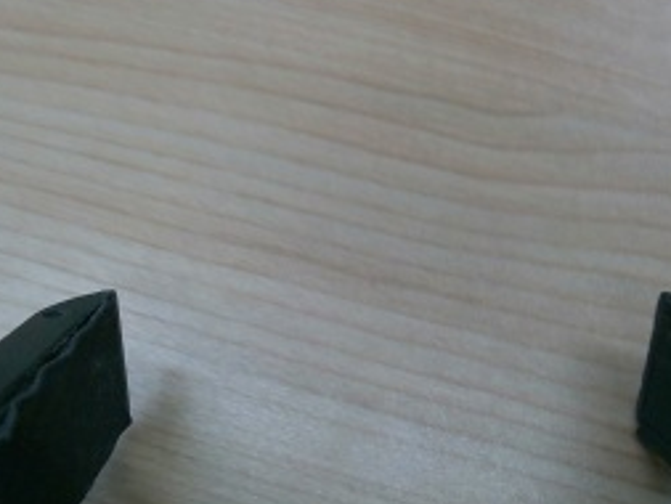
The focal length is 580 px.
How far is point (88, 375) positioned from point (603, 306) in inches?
3.49

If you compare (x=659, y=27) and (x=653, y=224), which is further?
(x=659, y=27)

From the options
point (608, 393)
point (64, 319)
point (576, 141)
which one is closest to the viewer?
point (64, 319)

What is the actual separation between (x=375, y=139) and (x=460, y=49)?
0.035 metres

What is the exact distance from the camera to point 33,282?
11.3 centimetres

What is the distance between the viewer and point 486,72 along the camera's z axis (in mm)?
137

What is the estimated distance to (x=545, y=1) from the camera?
14.9 centimetres

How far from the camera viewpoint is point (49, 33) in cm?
14.9

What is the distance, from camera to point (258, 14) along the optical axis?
0.150 metres

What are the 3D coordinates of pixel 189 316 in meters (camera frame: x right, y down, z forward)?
(-0.028, 0.012, 0.108)

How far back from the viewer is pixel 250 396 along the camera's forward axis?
0.101 m

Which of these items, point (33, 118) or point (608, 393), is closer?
point (608, 393)

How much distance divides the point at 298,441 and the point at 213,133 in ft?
0.233

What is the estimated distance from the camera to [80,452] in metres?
0.072

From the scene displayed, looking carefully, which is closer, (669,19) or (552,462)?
(552,462)

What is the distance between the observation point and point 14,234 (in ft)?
0.390

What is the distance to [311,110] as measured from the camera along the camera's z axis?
0.133 metres

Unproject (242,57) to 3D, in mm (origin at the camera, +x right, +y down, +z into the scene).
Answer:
(-23, -47, 142)

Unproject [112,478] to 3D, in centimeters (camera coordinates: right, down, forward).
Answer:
(-3.7, 3.8, 9.4)

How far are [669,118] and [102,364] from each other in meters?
0.126

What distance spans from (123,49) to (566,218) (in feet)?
0.368

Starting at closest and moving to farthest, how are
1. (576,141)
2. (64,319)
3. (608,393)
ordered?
1. (64,319)
2. (608,393)
3. (576,141)

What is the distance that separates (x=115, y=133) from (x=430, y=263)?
0.252ft
